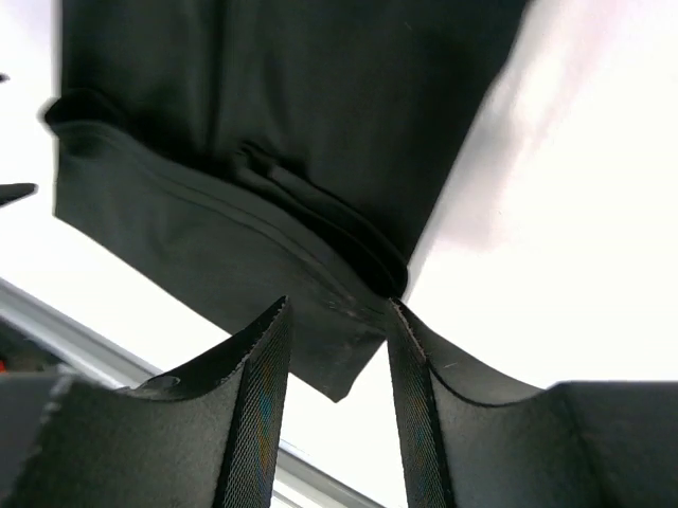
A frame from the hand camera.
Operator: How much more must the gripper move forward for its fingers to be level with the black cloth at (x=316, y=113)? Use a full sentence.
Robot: Counting only the direction the gripper points, the black cloth at (x=316, y=113) is ahead of the jaw tips by 7.4cm.
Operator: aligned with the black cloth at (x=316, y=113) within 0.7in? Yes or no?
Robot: no
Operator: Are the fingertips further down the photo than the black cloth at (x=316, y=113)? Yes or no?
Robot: Yes.
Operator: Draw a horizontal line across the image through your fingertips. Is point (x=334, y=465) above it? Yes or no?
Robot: No.
